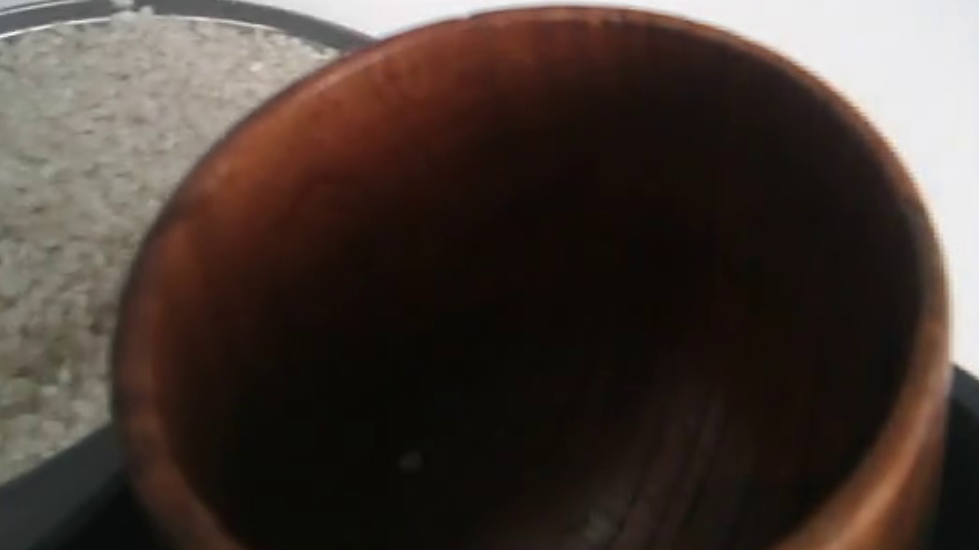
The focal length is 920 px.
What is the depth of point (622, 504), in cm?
12.5
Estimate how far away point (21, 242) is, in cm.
18.9
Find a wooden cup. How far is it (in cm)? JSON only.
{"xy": [534, 356], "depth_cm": 13.2}
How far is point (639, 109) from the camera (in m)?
0.110
